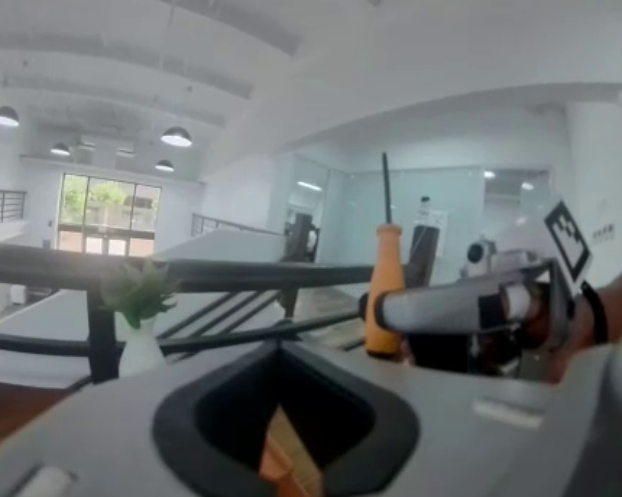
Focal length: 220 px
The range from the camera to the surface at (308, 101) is 2462 millimetres.
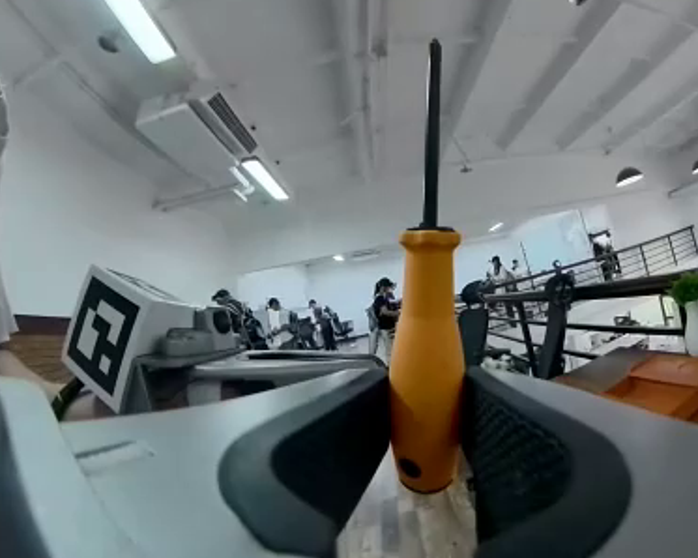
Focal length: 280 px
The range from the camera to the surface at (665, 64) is 1700 millimetres.
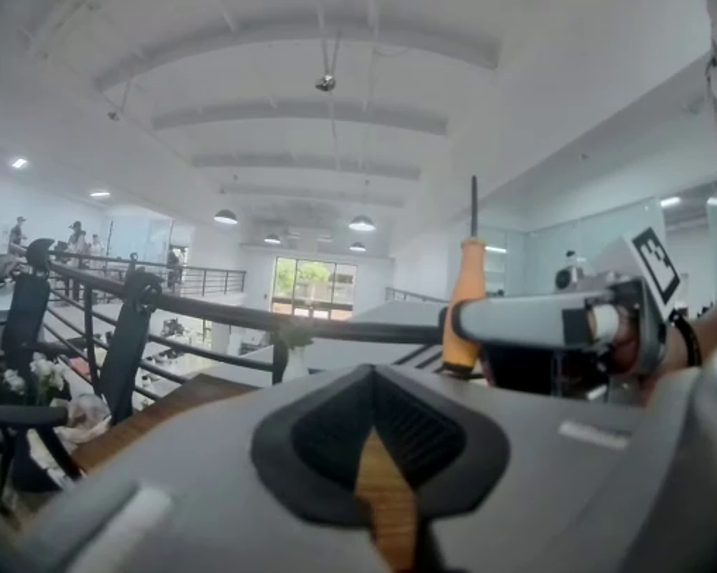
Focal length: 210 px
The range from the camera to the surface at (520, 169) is 1410 millimetres.
